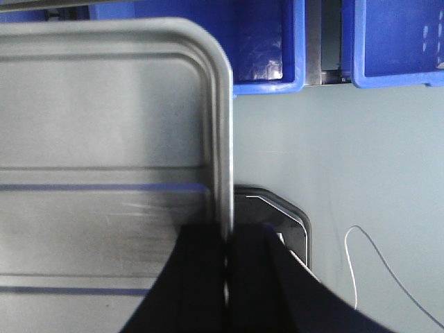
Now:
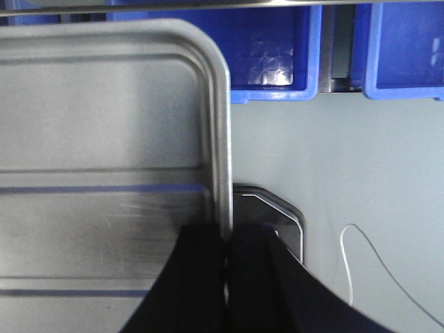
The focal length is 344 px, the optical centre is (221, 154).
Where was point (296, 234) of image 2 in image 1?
[301, 237]
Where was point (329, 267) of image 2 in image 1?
[334, 270]
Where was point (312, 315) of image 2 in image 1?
on the gripper
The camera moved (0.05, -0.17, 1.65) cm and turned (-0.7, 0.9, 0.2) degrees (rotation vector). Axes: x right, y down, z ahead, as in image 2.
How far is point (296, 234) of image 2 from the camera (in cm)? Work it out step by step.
Match in image 1: (301, 237)
Lens distortion: small
Corrected for the turn = (301, 237) rotated by (0.7, -0.9, -0.2) degrees = (295, 232)
Parallax in y = 232 - 234 = -2 px, too small to triangulate
Depth ≈ 107.2 cm
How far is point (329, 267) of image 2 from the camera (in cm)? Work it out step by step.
Match in image 1: (334, 270)
Lens distortion: small
Corrected for the turn = (334, 270) rotated by (0.7, -0.9, -0.2) degrees = (328, 264)
Parallax in y = 264 - 267 = -3 px, too small to triangulate
Depth ≈ 94.8 cm
